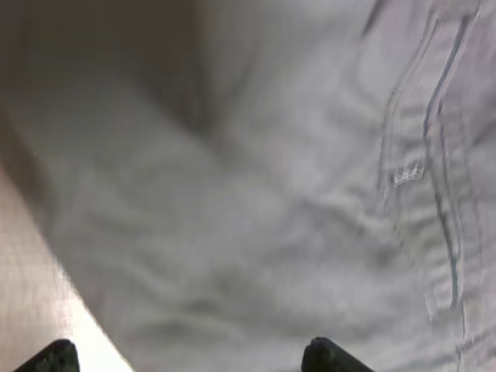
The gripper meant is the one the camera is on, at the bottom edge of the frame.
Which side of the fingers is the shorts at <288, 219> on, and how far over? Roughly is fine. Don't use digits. Right five centimetres.
